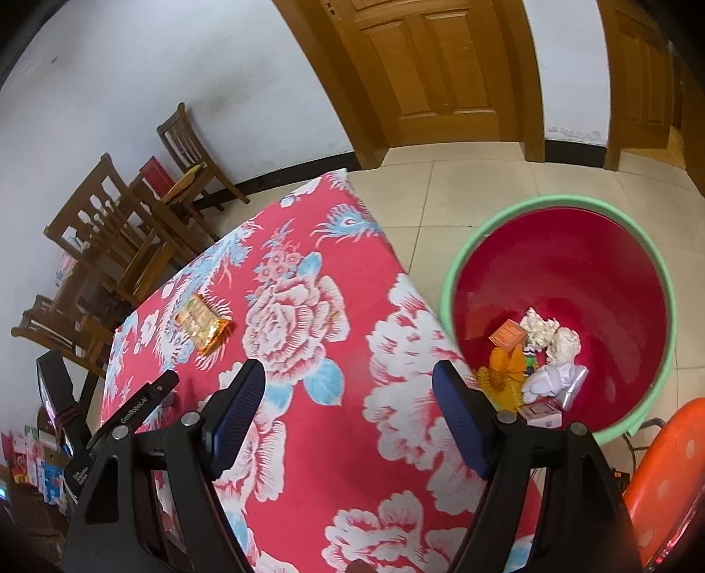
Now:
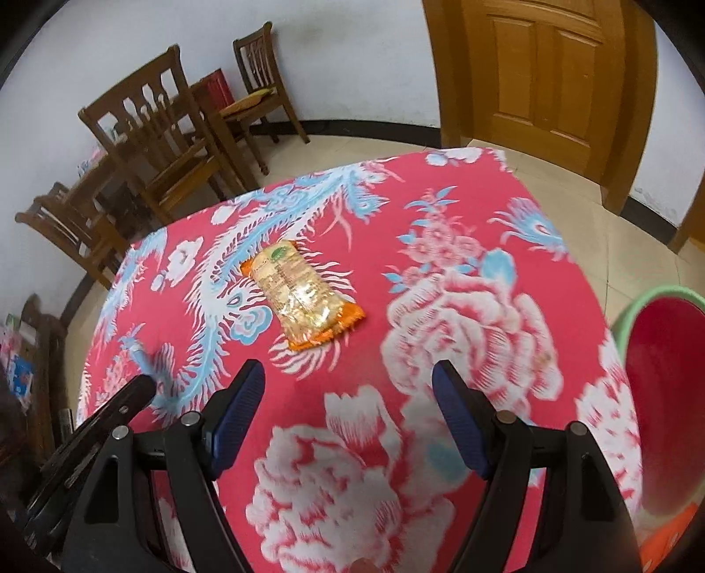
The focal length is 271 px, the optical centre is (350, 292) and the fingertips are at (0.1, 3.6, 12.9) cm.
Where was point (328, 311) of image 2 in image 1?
[213, 327]
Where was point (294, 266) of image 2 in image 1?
[197, 308]
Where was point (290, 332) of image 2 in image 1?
[198, 345]
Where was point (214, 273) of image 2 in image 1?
[166, 329]
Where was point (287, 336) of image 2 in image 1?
[197, 348]
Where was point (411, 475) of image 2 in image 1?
[260, 409]
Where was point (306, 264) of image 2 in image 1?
[204, 305]
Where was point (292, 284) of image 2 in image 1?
[195, 318]
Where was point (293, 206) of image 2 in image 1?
[203, 271]
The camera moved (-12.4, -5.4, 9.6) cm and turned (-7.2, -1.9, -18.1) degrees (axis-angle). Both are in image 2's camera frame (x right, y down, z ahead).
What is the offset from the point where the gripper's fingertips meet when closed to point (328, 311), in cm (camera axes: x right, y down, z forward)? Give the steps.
Same point in image 1: (213, 327)
Lens distortion: too large to triangulate
Estimated depth ≈ 17.0 cm
Right of the camera = (x - centre x) * depth / focal length = (328 - 350) * 17.0 / 271 = -1.4 cm
Down from the camera = (y - centre y) * depth / focal length = (311 - 292) * 17.0 / 271 = 1.2 cm
From the fingertips = (right, down, depth) - fingertips = (-1.4, 1.2, 17.0) - (0.1, 3.6, 12.9) = (-1.5, -2.4, 4.1) cm
Between the fingers? no
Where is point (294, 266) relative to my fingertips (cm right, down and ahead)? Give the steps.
Same point in image 1: (197, 308)
Lens distortion: too large to triangulate
Estimated depth ≈ 19.2 cm
Right of the camera = (x - centre x) * depth / focal length = (294 - 350) * 19.2 / 271 = -4.0 cm
Down from the camera = (y - centre y) * depth / focal length = (266 - 292) * 19.2 / 271 = -1.8 cm
From the fingertips = (right, down, depth) - fingertips = (-4.0, -1.8, 19.2) - (0.1, 3.6, 12.9) = (-4.1, -5.4, 6.3) cm
Between the fingers? no
